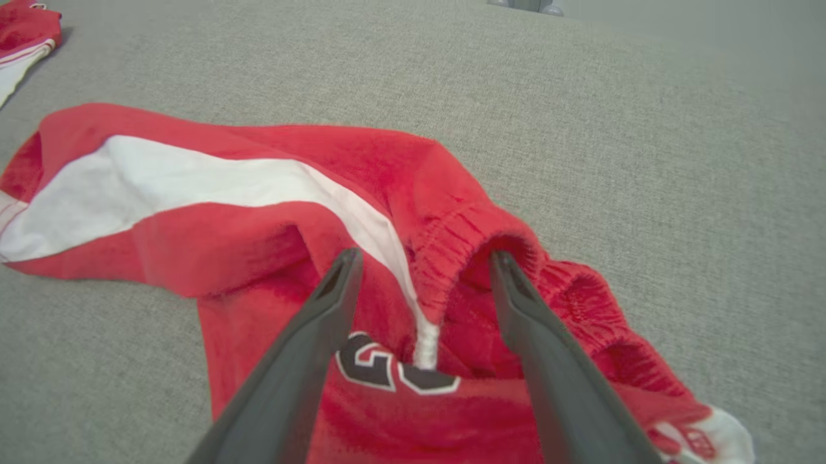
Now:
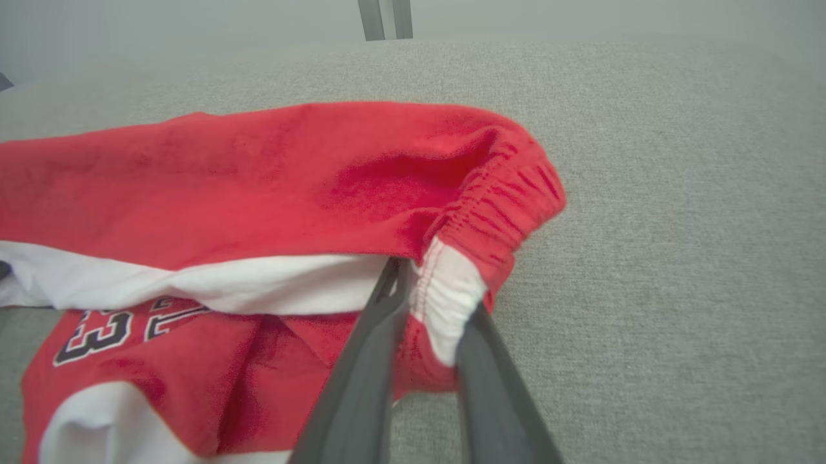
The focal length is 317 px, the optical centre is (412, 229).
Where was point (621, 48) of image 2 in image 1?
out of view
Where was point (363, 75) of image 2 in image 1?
[542, 93]
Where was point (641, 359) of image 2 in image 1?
out of view
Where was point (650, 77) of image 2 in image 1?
out of view
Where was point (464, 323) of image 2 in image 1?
moved
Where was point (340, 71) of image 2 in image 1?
[509, 76]
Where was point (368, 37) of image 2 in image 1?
out of view
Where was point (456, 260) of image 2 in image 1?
moved
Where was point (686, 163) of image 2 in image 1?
out of view
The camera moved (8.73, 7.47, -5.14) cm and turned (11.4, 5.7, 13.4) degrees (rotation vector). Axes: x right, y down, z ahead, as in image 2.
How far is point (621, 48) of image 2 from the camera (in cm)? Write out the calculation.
Match in image 1: out of view, so can't triangulate
Depth ≈ 28.4 cm
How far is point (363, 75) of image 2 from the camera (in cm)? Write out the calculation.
Match in image 1: (542, 93)
Lens distortion: small
Corrected for the turn = (542, 93) rotated by (-11.4, -5.7, -13.4) degrees = (475, 145)
Shift in x = 475 - 363 = 112 px
Pixels from centre = 475 - 412 = 63 px
Depth = (focal length × move right - pixels from centre × move ahead) / shift = (317 × 8.73 - 63 × (-5.14)) / 112 = (2767.41 - (-323.82)) / 112 = 3091.23 / 112 = 27.6 cm
